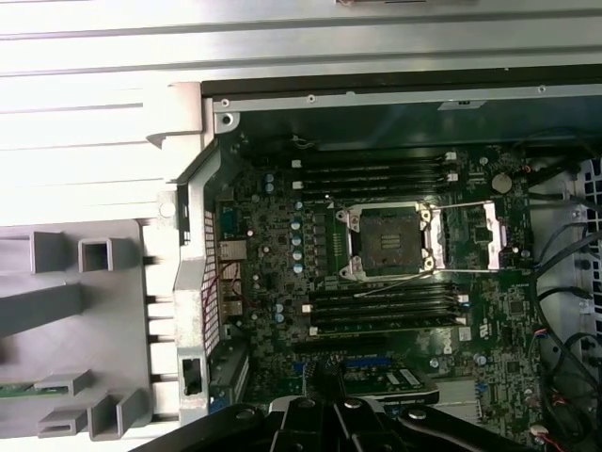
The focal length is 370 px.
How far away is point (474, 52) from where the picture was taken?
0.385 metres

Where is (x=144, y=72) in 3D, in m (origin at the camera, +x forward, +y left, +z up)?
(0.383, 0.161, 0.164)

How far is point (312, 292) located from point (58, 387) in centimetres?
25.5

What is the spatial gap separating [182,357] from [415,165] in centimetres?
27.2

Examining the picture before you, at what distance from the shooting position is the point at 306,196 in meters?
0.360

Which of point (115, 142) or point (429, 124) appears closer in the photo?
point (429, 124)

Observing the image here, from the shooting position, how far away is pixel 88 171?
380 mm

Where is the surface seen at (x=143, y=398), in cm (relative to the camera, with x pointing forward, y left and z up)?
(36.8, 15.6, -16.7)

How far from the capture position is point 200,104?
0.212 m

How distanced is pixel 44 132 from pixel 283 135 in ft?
0.865

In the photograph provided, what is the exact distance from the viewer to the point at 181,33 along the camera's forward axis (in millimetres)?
384

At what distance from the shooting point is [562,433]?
1.159ft

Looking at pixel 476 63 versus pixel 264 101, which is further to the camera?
pixel 476 63

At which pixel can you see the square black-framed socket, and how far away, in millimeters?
(390, 241), 362 millimeters

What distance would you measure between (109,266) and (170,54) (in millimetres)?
224

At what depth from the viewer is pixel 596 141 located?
36.2cm

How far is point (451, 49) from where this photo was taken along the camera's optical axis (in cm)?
38.5
